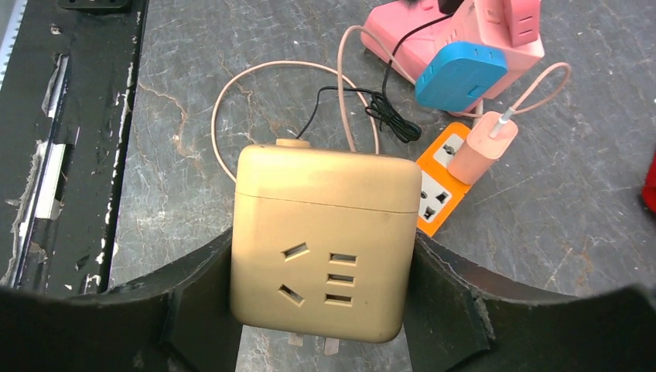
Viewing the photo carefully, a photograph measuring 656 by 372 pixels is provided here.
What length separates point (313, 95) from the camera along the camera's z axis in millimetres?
337

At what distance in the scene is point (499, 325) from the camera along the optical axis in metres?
0.057

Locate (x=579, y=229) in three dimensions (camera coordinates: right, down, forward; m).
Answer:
(0.231, 0.038, 0.303)

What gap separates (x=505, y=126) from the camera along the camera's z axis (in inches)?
9.75

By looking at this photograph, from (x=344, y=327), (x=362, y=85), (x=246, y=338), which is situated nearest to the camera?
(x=344, y=327)

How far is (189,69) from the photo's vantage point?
339mm

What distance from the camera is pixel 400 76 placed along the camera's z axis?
13.87 inches

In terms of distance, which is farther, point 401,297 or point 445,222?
point 445,222

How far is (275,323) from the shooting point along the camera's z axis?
0.101 m

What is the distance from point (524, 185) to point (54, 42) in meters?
0.485

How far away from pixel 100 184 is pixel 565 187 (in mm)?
427

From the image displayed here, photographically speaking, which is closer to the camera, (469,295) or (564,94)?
(469,295)

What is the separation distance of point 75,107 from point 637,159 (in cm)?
55.3

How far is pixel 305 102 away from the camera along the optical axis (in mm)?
334

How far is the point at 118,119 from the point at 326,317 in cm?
30.8

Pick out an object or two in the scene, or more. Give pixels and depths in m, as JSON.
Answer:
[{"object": "orange power strip", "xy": [437, 186], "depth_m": 0.275}, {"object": "pink charger", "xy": [483, 147], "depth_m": 0.240}]

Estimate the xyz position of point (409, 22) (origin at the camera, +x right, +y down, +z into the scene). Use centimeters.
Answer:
(7.9, -15.7, 31.7)

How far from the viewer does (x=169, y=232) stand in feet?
0.915
